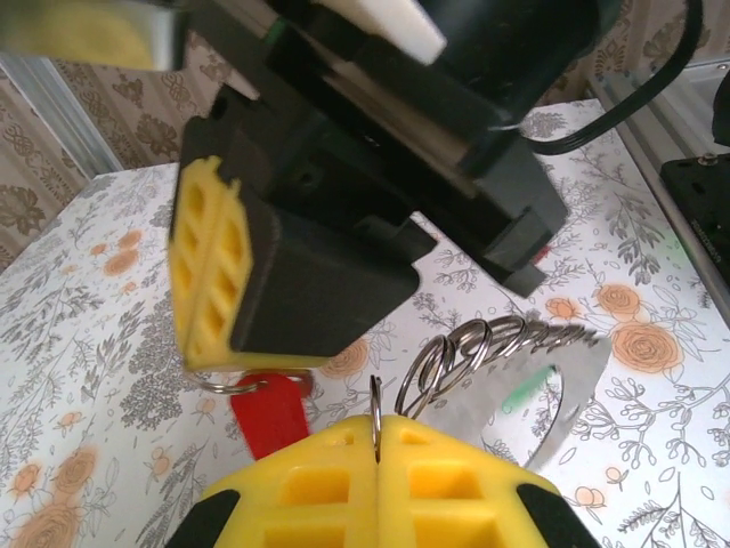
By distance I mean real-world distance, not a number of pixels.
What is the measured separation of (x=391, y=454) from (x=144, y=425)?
0.315 m

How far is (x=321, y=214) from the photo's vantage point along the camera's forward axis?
9.7cm

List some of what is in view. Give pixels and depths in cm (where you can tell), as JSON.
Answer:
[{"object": "red key", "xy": [272, 413], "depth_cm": 13.0}, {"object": "keyring", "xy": [485, 343]}]

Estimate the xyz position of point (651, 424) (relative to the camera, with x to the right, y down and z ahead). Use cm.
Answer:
(16.0, 8.4, 24.9)

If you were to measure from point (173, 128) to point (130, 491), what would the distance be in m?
0.542

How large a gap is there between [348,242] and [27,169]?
703mm

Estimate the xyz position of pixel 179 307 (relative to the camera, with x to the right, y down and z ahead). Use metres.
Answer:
(-0.055, 0.009, 0.128)

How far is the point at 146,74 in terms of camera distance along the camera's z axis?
24.05 inches

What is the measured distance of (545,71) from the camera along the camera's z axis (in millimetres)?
96

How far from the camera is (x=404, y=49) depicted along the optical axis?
75 mm

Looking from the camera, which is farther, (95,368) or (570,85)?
(570,85)

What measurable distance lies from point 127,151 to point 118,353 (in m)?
0.451

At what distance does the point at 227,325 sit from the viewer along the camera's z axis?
10.5cm

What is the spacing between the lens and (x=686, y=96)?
0.471m

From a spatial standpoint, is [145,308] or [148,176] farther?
[148,176]

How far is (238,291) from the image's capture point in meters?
0.099

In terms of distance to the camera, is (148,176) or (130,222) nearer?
(130,222)

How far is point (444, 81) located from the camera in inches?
2.77
